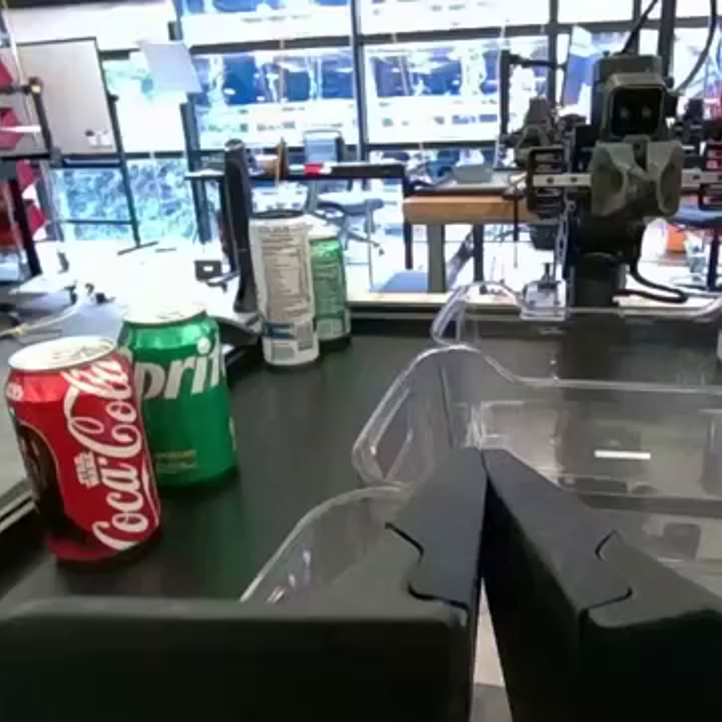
Q1. I need the distance between the fingertips and the red can at (83, 442).
A1. 0.309 metres

Q2. From the tips of the fingers, how far is it to the green can at (179, 394)?
A2. 0.351 metres

